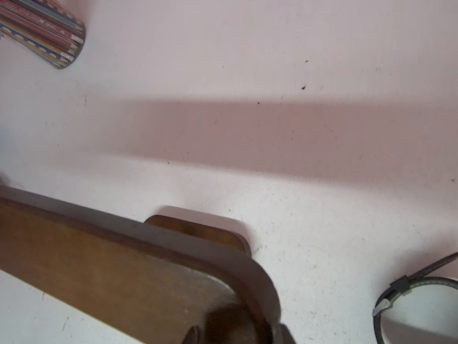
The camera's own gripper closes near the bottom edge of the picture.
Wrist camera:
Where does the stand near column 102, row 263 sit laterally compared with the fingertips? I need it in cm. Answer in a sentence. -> The lateral offset of the stand near column 102, row 263 from the gripper fingertips is 6.2 centimetres left.
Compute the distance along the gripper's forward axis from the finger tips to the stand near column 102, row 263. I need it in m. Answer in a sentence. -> Moving straight along its axis, the tool tip reaches the level of the stand near column 102, row 263 after 0.029 metres.
